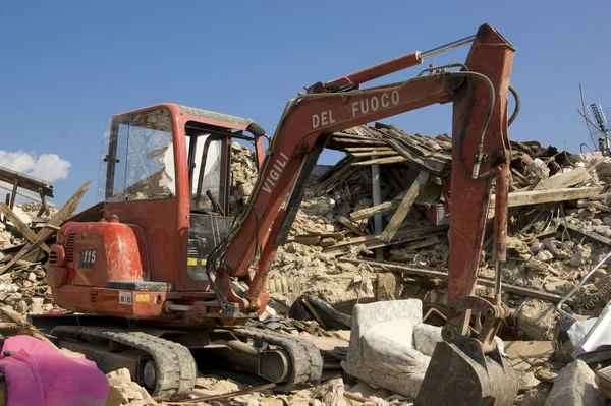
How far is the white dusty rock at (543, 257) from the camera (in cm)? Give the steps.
Edge pixels: (534, 255), (553, 258)
Actual size: about 36.3 cm
Size in pixels = sqrt((553 - 534)^2 + (258 - 255)^2) = 19 px
Focal length: about 630 px
Distance = focal length * actual size / size in pixels = 630 * 36.3 / 19 = 1203.6 cm
